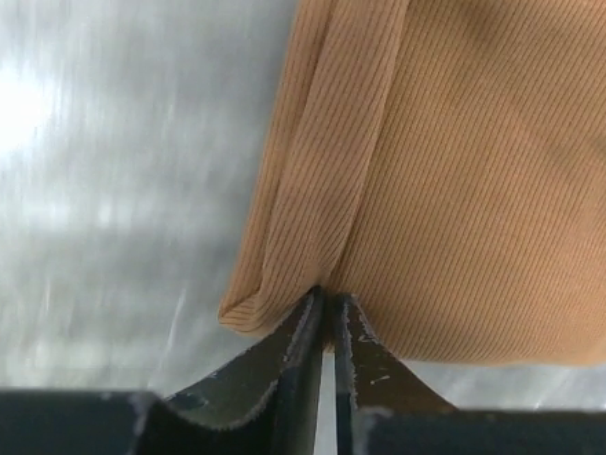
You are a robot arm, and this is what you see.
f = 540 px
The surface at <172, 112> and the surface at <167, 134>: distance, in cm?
0.5 cm
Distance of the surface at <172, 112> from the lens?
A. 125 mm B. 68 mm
A. 125 mm
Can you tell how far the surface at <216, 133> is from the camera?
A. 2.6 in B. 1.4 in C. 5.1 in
C. 5.1 in
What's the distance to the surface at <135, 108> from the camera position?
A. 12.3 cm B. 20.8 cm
A. 12.3 cm
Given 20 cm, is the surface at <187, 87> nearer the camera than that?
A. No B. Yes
B. Yes
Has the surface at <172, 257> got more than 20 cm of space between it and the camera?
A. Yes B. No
B. No
